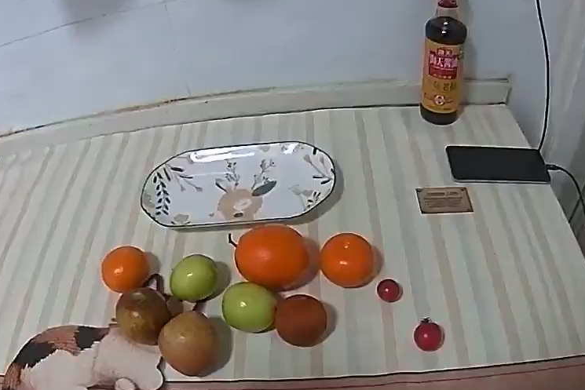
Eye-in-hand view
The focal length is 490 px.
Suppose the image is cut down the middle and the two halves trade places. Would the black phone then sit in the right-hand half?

No.

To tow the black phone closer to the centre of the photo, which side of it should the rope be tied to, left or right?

Left.

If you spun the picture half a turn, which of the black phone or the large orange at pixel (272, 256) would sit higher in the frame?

The large orange.

